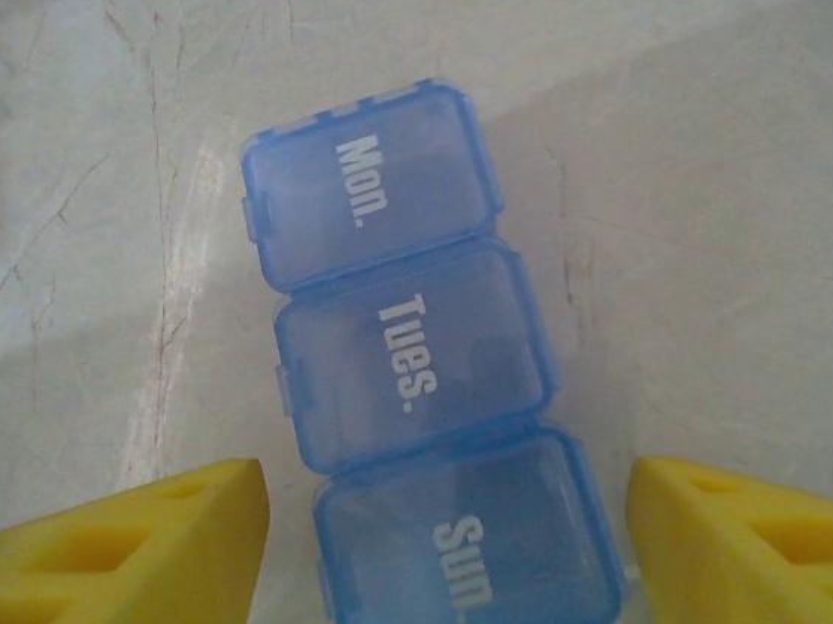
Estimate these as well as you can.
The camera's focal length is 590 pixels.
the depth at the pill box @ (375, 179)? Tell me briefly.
Approximately 95mm.
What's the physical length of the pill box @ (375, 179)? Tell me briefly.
Around 41mm long.
